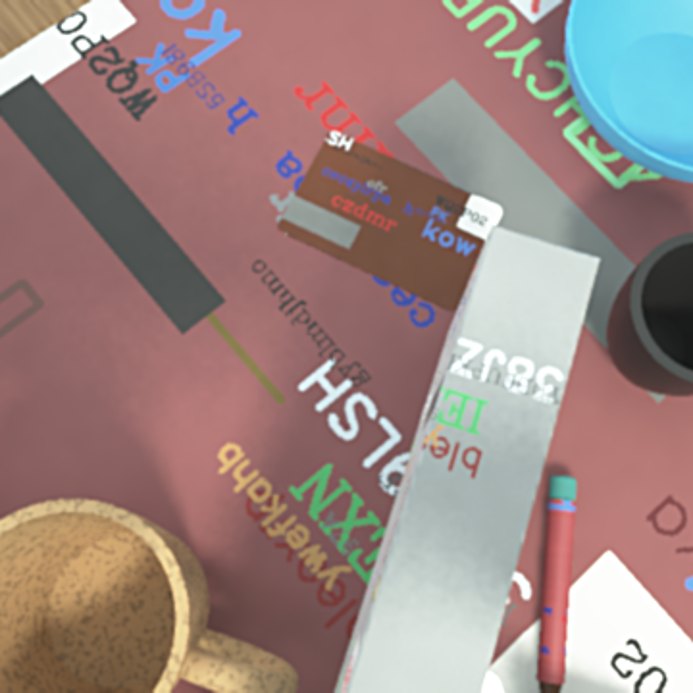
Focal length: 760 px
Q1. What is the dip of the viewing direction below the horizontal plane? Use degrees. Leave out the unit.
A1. 76

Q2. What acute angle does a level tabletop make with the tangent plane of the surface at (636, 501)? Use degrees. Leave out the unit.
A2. 0

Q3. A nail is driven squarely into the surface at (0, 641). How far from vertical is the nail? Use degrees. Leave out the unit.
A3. 84

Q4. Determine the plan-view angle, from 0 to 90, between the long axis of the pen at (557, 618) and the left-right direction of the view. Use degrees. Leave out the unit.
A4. 82

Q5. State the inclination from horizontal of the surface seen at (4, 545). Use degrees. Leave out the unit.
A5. 85

